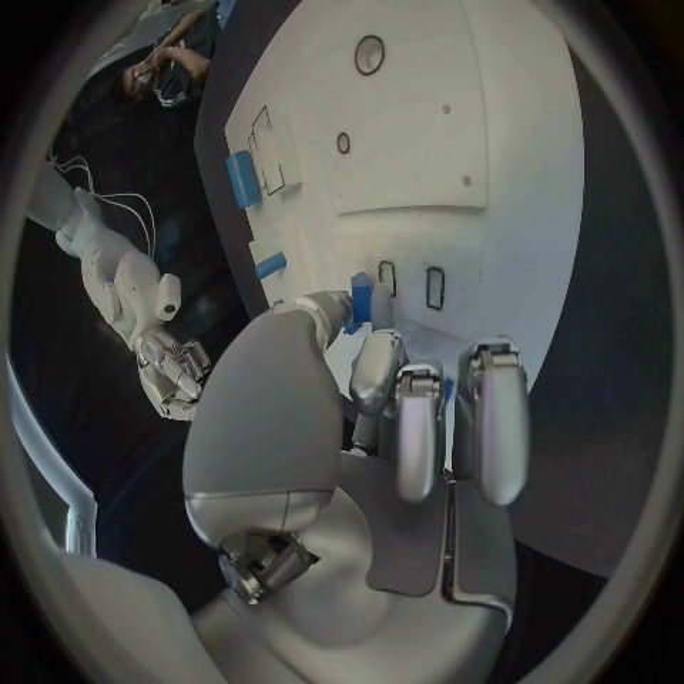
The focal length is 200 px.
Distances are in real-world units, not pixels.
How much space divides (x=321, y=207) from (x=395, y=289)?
0.094m

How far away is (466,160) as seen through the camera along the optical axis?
68 mm

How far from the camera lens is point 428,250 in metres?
0.111

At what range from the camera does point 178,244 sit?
0.799 meters

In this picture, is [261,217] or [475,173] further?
[261,217]

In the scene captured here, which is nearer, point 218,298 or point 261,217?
point 261,217

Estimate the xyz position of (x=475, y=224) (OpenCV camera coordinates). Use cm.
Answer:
(7.2, -5.3, 8.6)

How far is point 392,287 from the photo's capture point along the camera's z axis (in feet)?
0.475

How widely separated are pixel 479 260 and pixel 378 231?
0.238ft

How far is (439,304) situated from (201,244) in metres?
1.264

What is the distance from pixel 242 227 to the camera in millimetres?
332

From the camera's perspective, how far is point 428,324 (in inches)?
5.37

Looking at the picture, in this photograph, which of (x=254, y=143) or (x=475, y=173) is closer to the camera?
(x=475, y=173)

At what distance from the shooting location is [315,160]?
0.139 metres

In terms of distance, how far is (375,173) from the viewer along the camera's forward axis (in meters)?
0.106

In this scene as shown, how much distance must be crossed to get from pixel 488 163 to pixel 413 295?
0.280 feet

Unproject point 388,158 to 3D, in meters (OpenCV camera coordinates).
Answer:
(0.026, -0.089, 0.095)
